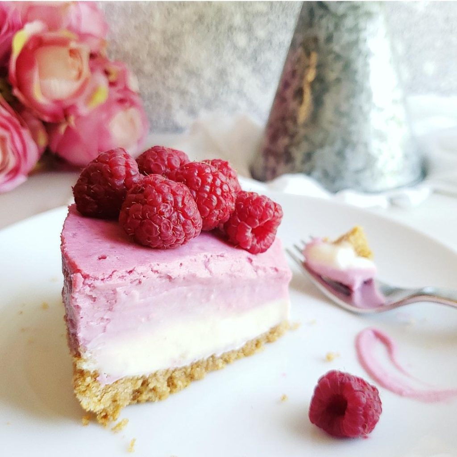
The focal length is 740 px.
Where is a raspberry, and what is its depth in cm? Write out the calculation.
Position in the image: (159, 213)
Endpoints: (124, 202), (201, 226)
Apparent span = √((201 - 124)² + (226 - 202)²) = 81 px
Actual span ≈ 2.4 cm
Depth = focal length · actual span / apparent span = 740 · 2.4 / 81 = 21.9 cm
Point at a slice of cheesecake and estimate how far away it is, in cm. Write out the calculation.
Position in the image: (162, 311)
Endpoints: (67, 324), (288, 292)
Apparent span = √((288 - 67)² + (324 - 292)²) = 223 px
Actual span ≈ 7.1 cm
Depth = focal length · actual span / apparent span = 740 · 7.1 / 223 = 23.6 cm
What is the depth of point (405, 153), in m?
0.34
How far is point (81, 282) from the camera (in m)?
0.22
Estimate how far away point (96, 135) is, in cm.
34.0
